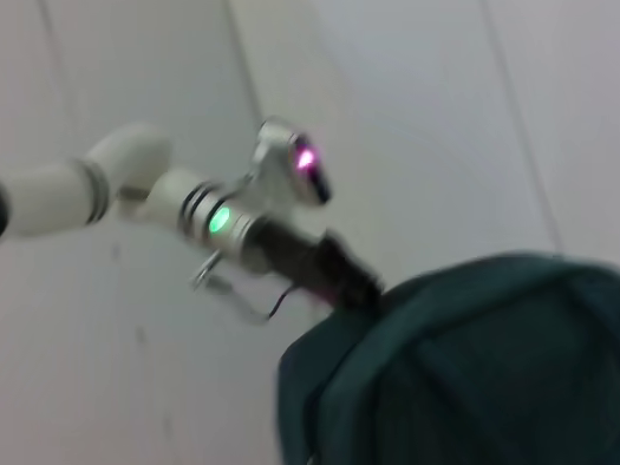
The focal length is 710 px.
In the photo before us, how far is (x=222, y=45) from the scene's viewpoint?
157.0 cm

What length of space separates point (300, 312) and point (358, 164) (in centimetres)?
52.8

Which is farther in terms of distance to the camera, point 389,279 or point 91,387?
point 91,387

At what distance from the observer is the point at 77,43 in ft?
5.003

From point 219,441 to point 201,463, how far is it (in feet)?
0.186

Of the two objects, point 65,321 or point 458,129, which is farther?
point 65,321

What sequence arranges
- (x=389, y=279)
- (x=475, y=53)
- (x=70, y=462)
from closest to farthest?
1. (x=475, y=53)
2. (x=389, y=279)
3. (x=70, y=462)

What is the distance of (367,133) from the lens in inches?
42.39

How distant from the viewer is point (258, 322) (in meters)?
1.552

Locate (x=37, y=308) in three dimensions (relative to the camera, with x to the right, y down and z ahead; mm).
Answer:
(-567, 159, 1484)

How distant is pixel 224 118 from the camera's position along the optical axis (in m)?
1.564

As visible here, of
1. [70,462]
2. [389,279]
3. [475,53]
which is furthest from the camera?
[70,462]

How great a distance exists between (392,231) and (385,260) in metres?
0.064

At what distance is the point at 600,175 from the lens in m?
0.692

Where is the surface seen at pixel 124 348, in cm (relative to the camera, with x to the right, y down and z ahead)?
(-39.2, 24.6, 150.5)

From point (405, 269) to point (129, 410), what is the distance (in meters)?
0.744

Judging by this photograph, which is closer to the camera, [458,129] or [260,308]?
[458,129]

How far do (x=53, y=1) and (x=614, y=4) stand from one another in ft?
4.056

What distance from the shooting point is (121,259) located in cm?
151.5

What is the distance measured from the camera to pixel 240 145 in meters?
1.566

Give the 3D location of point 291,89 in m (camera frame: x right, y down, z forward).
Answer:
(-0.034, -0.259, 1.293)

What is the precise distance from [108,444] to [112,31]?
0.875m

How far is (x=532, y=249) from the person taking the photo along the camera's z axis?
2.651 ft
